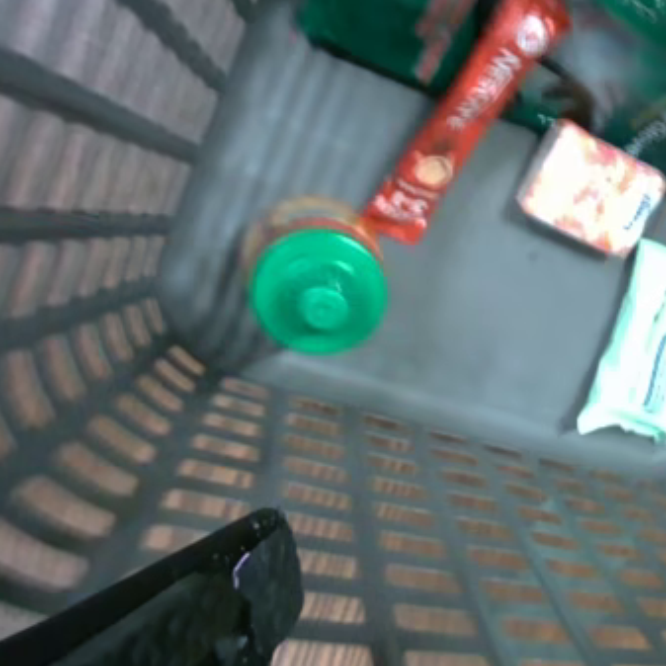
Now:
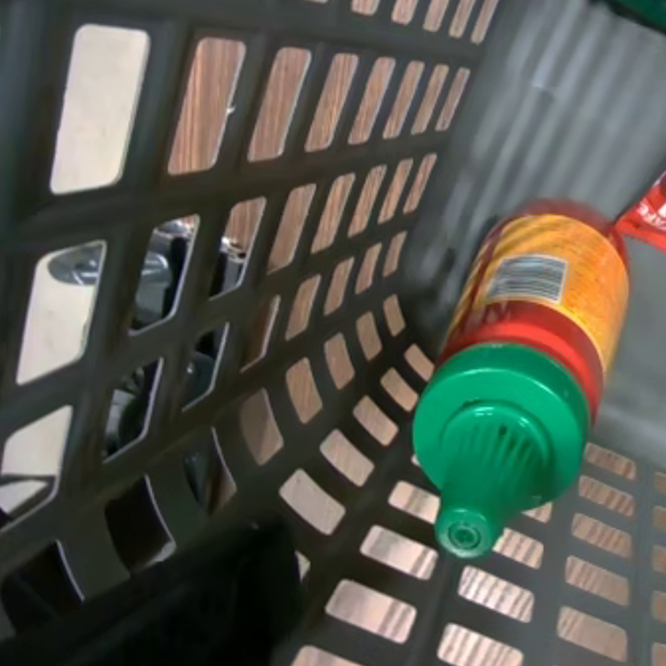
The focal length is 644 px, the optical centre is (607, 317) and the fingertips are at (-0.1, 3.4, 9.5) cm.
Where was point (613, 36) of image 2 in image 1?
[334, 74]
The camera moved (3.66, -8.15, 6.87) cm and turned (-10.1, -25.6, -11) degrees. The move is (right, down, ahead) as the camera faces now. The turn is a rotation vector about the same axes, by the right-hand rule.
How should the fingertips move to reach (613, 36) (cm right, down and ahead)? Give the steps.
Match in image 1: (334, 74)
Lens distortion: small
Corrected for the turn = (334, 74) rotated by (10.1, 25.6, 11) degrees = (688, -67)
Disparity in y = -67 - 36 = -103 px
Pixels from centre = -67 - 317 = -384 px
Depth = (focal length · move down - pixels from centre · move ahead) / disparity = (644 · (-8.15) - (-384) · 6.87) / (-103) = (-5248.6 - (-2638.08)) / (-103) = -2610.52 / (-103) = 25.3 cm
Right of the camera = (x - centre x) · depth / focal length = (613 - 607) · 25.3 / 644 = 0.2 cm
Down from the camera = (y - centre y) · depth / focal length = (36 - 317) · 25.3 / 644 = -11.0 cm
Offset = (right, down, depth) - fingertips = (0.2, -11.0, 25.3) - (-0.1, 3.4, 9.5) = (0.3, -14.4, 15.8) cm
Between the fingers? no
